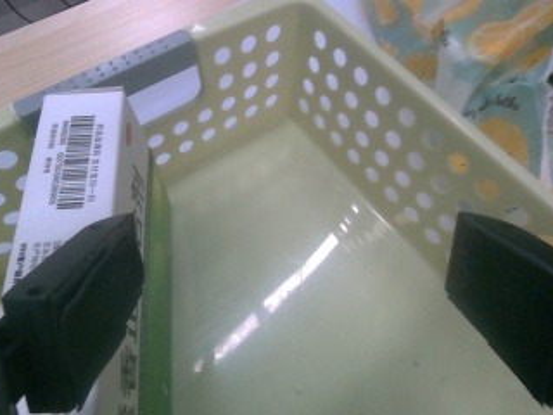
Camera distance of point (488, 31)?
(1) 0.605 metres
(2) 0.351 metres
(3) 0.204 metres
3
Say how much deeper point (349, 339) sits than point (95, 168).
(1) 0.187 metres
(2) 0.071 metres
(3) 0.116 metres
2
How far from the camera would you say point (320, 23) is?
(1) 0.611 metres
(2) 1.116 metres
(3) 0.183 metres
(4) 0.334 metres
3
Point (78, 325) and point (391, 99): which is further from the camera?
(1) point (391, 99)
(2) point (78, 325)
1
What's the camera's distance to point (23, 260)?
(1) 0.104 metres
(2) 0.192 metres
1
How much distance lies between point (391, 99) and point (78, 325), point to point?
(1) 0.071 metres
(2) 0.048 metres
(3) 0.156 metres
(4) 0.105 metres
3
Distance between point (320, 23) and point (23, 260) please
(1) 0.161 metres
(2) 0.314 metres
1
